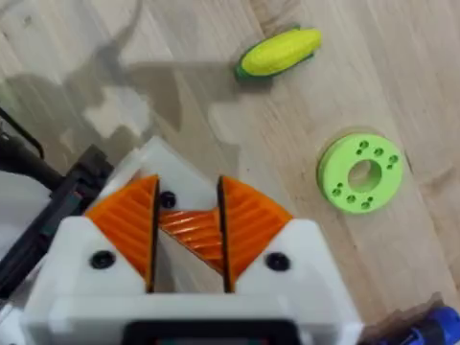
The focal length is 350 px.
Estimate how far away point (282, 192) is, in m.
0.398
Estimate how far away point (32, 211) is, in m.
0.181
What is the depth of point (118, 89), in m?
0.361
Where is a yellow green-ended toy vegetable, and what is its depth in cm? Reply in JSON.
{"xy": [279, 52], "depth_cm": 33.1}
